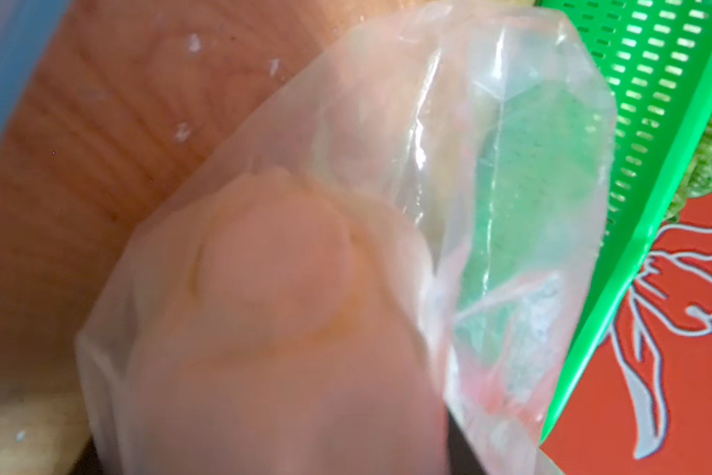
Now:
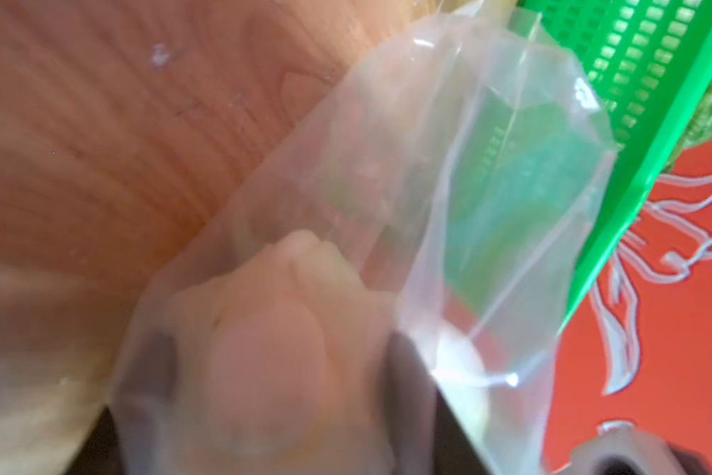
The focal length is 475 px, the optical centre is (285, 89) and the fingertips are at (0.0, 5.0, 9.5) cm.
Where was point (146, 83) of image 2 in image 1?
[171, 157]
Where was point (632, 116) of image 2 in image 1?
[631, 169]
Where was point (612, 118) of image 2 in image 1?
[611, 171]
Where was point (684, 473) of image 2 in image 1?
out of view
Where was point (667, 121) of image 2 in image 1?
[663, 174]
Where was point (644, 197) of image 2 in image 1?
[648, 250]
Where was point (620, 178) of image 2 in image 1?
[620, 231]
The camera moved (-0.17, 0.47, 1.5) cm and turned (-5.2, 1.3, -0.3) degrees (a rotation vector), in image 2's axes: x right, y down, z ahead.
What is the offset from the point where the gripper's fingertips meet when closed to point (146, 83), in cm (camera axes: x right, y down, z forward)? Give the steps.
In image 1: (171, 157)
Lens distortion: small, but non-square pixels can throw off triangulation
Depth ≈ 8.1 cm
Right of the camera = (x - centre x) * depth / focal length = (146 - 285) * 8.1 / 475 = -2.4 cm
Down from the camera = (y - centre y) * depth / focal length = (83 - 89) * 8.1 / 475 = -0.1 cm
Offset = (right, down, depth) - fingertips = (-2.4, -0.1, 8.1) - (0.0, 5.0, 9.5) = (-2.4, -5.1, -1.4) cm
Between the fingers? no
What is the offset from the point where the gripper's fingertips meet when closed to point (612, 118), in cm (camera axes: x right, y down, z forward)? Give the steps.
In image 1: (611, 171)
Lens distortion: small
Corrected for the turn = (611, 171) rotated by (5.2, -1.3, 0.3) degrees = (591, 128)
Parallax in x = 591 - 612 = -21 px
Pixels from centre = 591 - 285 = 306 px
Depth = (focal length * move right - pixels from centre * move ahead) / parallax = (475 * (-0.17) - 306 * 1.5) / (-21) = (-80.75 - 459) / (-21) = -539.75 / (-21) = 25.7 cm
Right of the camera = (x - centre x) * depth / focal length = (612 - 285) * 25.7 / 475 = 17.7 cm
Down from the camera = (y - centre y) * depth / focal length = (118 - 89) * 25.7 / 475 = 1.6 cm
Offset = (right, down, depth) - fingertips = (17.7, 1.6, 25.7) - (0.0, 5.0, 9.5) = (17.7, -3.4, 16.2) cm
Between the fingers? no
